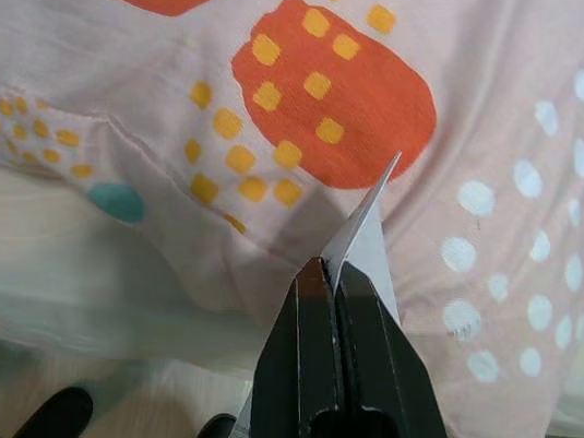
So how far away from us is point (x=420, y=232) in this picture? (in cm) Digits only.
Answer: 16.3
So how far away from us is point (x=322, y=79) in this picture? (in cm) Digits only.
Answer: 15.7
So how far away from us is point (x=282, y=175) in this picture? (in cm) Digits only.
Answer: 16.0
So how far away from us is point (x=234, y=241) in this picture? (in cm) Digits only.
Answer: 16.9
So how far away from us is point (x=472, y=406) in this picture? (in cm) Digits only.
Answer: 18.6
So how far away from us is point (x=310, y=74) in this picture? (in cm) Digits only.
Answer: 15.7
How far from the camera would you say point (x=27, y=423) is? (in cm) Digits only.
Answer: 62.0
